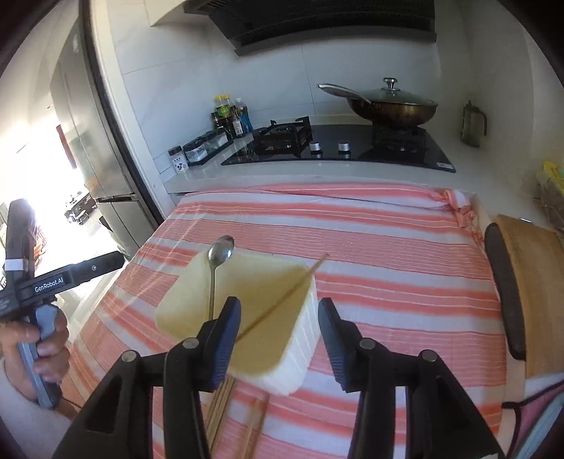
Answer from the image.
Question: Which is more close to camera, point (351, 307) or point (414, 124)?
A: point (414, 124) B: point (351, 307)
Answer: B

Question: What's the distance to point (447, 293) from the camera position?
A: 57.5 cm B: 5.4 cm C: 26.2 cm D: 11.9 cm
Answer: C

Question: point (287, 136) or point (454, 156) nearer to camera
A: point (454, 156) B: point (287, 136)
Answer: A

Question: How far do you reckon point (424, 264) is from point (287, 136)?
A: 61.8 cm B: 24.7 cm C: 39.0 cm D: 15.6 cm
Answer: A

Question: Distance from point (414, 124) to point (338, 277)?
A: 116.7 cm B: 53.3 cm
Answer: B

